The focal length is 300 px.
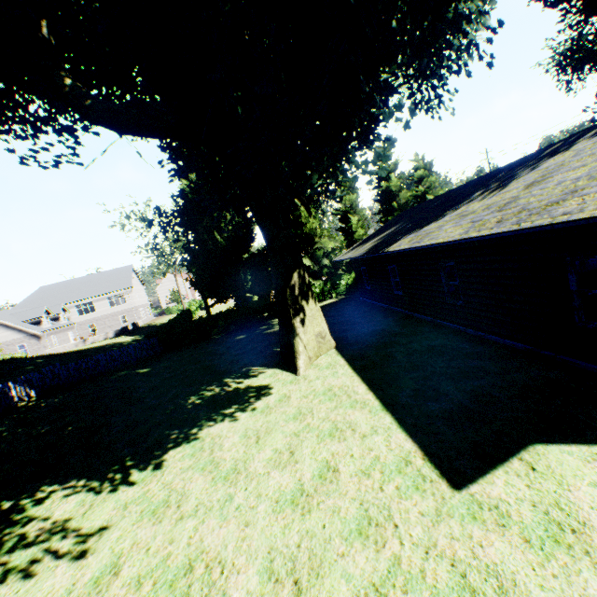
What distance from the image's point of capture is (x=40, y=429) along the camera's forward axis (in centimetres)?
1185

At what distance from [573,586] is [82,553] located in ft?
24.6

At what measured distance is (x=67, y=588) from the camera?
4883 mm

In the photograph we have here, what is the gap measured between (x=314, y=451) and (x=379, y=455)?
1.45 meters

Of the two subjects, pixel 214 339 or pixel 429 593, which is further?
pixel 214 339

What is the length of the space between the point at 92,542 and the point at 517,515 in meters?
7.34

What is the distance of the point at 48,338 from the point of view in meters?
42.6

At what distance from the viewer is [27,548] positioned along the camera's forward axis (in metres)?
6.07

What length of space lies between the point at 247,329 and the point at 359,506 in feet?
66.3

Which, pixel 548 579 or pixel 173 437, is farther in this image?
pixel 173 437

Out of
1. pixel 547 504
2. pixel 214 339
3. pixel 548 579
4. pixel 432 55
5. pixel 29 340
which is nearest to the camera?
pixel 548 579

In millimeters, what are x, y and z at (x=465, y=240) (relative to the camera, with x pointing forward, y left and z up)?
(7770, -4358, 1517)

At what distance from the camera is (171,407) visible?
38.5 ft

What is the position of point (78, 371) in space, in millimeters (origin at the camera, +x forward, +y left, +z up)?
(17922, 13189, -4396)

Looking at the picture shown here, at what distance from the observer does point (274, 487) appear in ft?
19.2

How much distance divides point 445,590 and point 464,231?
7561 millimetres

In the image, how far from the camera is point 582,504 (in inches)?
157

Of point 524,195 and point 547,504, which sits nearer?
point 547,504

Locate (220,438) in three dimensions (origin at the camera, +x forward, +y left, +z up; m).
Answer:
(8.28, 2.16, -3.89)

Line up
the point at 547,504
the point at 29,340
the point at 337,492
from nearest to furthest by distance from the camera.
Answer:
the point at 547,504, the point at 337,492, the point at 29,340

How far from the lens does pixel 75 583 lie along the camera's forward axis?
16.2ft

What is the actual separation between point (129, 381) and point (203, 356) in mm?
4265

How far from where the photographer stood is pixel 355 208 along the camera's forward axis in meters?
30.9
